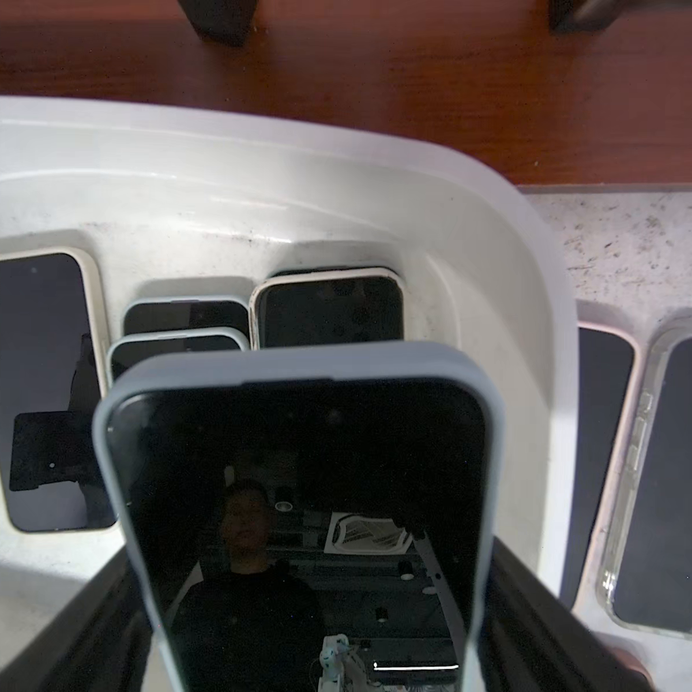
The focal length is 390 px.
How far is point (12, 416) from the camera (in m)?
0.224
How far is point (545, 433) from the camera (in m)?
0.134
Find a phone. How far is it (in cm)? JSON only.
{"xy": [32, 294], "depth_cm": 21.5}
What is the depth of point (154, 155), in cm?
15.4
